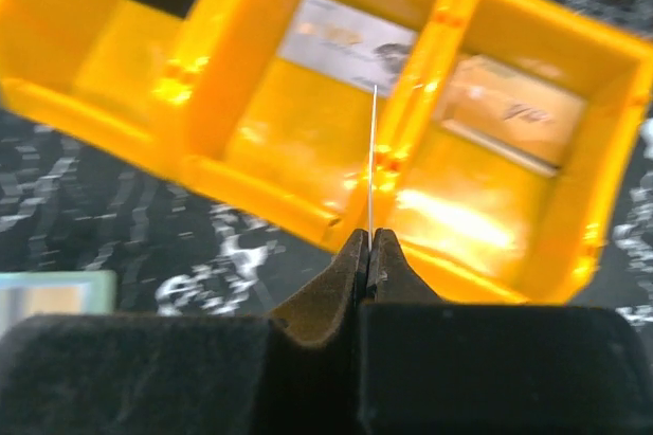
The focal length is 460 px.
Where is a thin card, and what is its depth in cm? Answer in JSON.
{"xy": [346, 43], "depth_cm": 32.8}
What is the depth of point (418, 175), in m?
0.317
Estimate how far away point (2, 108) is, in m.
0.320
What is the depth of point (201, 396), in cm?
3.0
